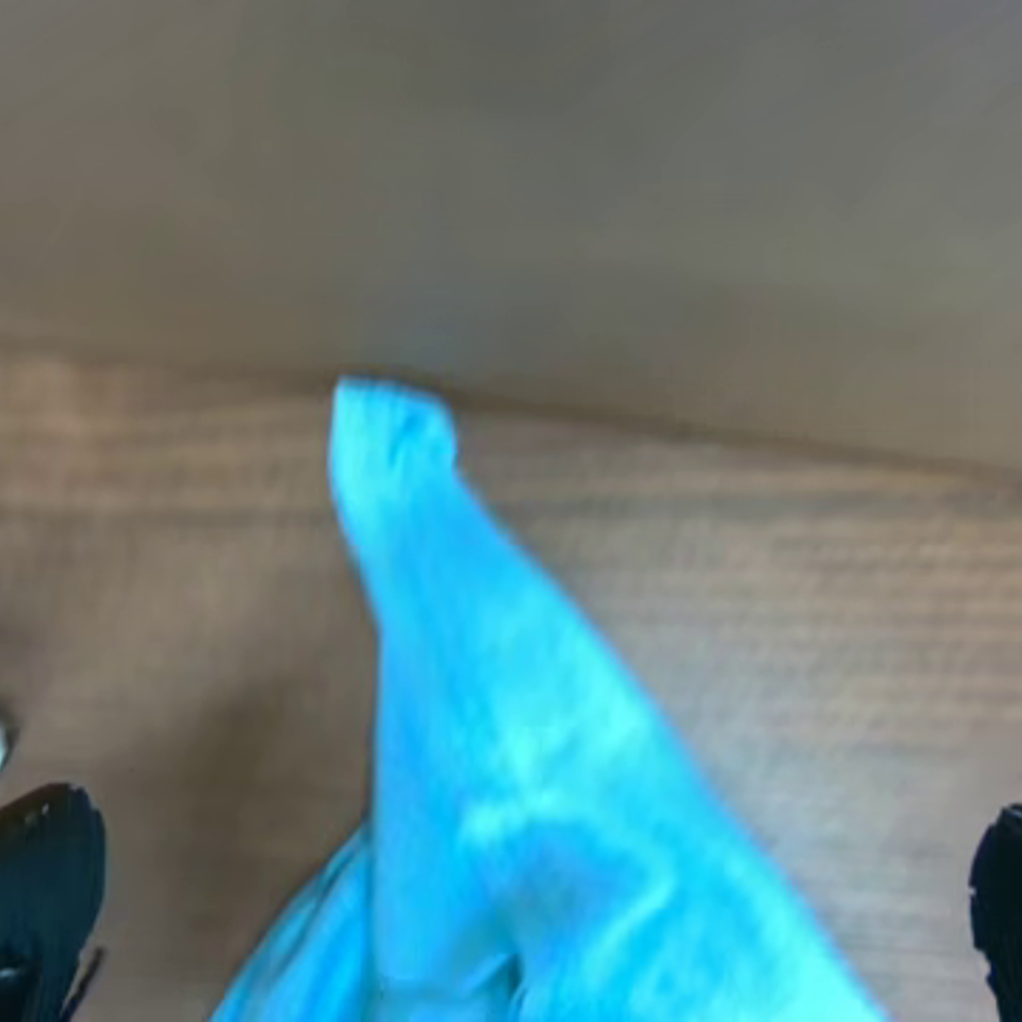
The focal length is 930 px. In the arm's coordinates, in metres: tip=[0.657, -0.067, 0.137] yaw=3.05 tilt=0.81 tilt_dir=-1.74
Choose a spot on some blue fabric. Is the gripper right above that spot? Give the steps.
Blue fabric: pixel (552, 889)
Where the gripper would land: (491, 845)
Gap right in the picture ≈ 0.014 m
Gap up in the picture ≈ -0.011 m
Picture right, in the arm's axes = (cos(yaw), sin(yaw)) = (cos(3.05), sin(3.05)) = (-0.996, 0.091)
Picture up, in the arm's axes = (-sin(yaw), cos(yaw)) = (-0.091, -0.996)
Move = gap right × picture right + gap up × picture up = 0.014 × (-0.996, 0.091) + (-0.011) × (-0.091, -0.996) = (-0.013, 0.012) m
New position = tip + move = (0.657, -0.067) + (-0.013, 0.012) = (0.644, -0.055) m
Length of the move = √((-0.013)² + 0.012²) = 0.018 m
Lined up (within 0.02 m)? 0.018 < 0.02, so yes
